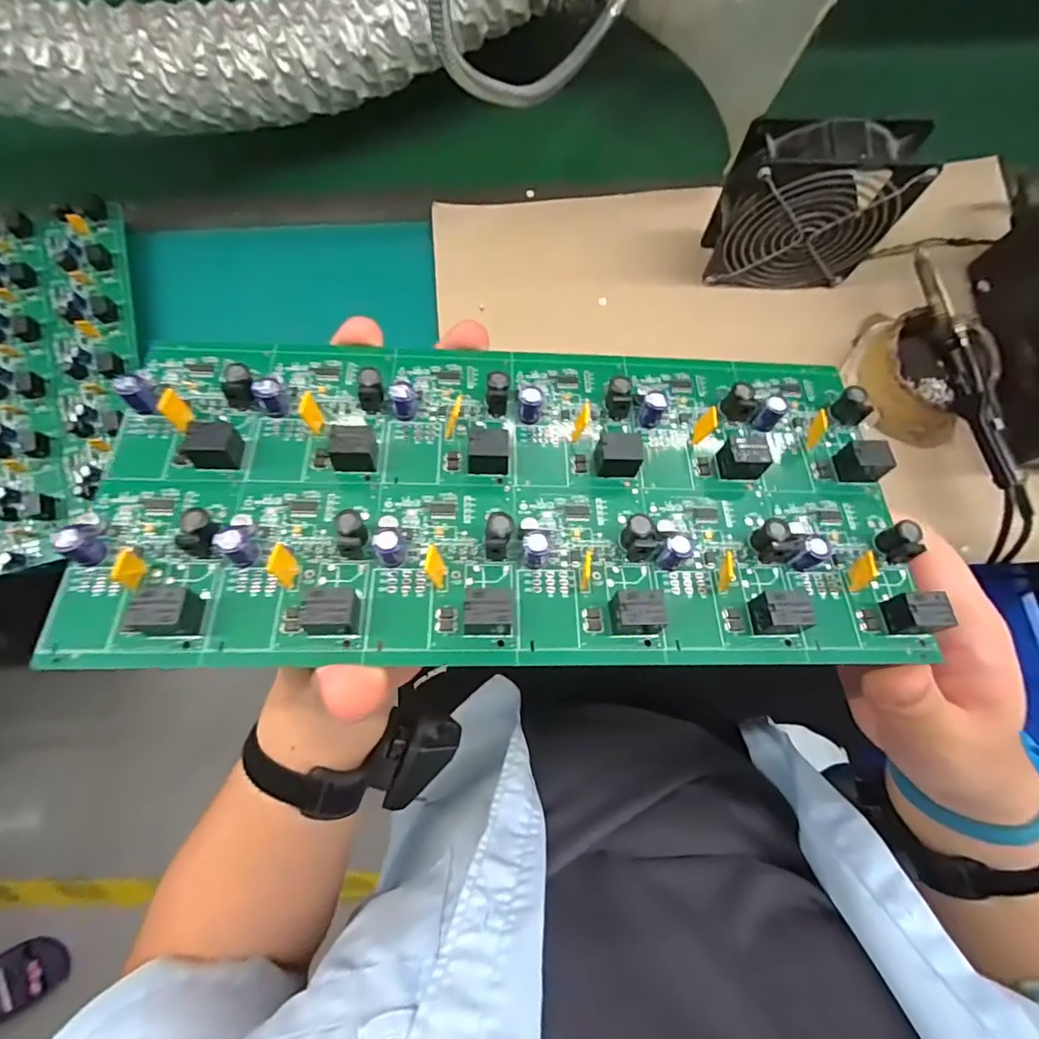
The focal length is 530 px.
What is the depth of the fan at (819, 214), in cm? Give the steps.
Opposite edges: (723, 182), (932, 182)
Real size: about 15.6 cm
Size in the image = 932 - 723 = 209 px
Distance from the camera = focal length * real size / size in the image = 530 * 15.6 / 209 = 39.6 cm
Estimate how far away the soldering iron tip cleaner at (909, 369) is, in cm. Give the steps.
Opposite edges: (979, 325), (892, 439)
Real size: about 11.0 cm
Size in the image = sqrt((979 - 892)^2 + (439 - 325)^2) = 143 px
Distance from the camera = focal length * real size / size in the image = 530 * 11.0 / 143 = 40.8 cm
